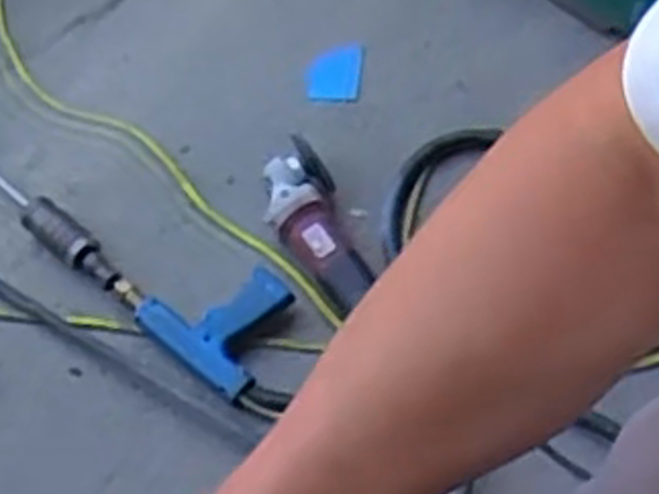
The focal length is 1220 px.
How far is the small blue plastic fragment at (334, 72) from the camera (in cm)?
165.3
